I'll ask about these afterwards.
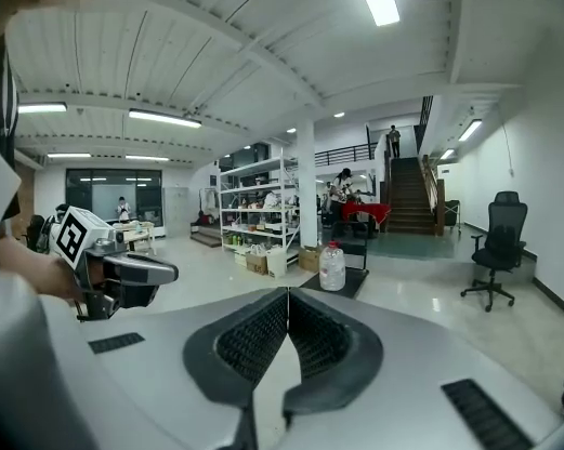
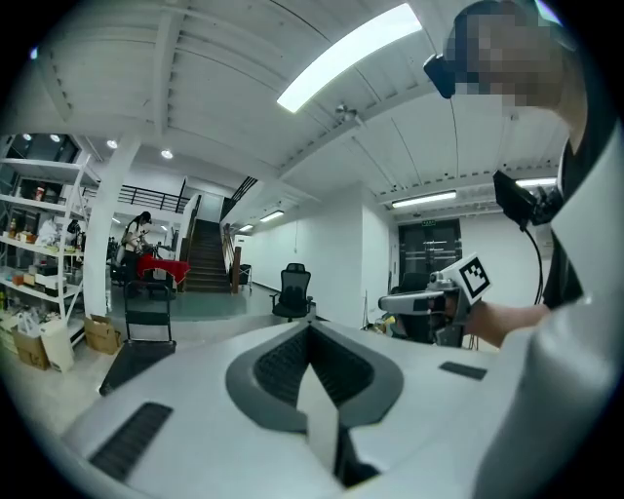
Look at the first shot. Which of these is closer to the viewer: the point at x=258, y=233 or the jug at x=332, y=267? jug at x=332, y=267
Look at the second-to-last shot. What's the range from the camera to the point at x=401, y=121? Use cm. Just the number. 638
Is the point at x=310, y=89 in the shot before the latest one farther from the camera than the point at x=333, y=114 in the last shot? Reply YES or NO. YES
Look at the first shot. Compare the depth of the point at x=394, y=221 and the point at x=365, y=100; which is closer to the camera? point at x=365, y=100
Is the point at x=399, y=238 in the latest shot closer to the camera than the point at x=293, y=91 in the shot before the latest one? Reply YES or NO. NO
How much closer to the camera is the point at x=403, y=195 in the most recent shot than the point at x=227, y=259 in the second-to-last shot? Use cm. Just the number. 72
